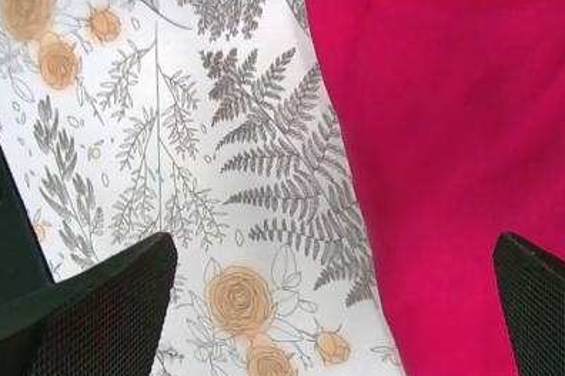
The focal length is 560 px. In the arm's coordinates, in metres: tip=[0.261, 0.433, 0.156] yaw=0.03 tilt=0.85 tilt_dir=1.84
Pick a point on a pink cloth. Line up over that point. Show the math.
Pink cloth: pixel (530, 84)
Spot straight below the gripper: (404, 200)
Error right in the image ≈ 0.056 m
Error up in the image ≈ 0.053 m
Image right, in the arm's axes = (cos(yaw), sin(yaw)) = (cos(0.03), sin(0.03)) = (1.000, 0.030)
Image up, in the arm's axes = (-sin(yaw), cos(yaw)) = (-0.030, 1.000)
Move = error right * image right + error up * image up = 0.056 * (1.000, 0.030) + 0.053 * (-0.030, 1.000) = (0.054, 0.055) m
New position = tip + move = (0.261, 0.433) + (0.054, 0.055) = (0.315, 0.488) m
Distance to move = sqrt(0.054^2 + 0.055^2) = 0.077 m
Lined up before the move (within 0.02 m)? 0.077 >= 0.02, so no
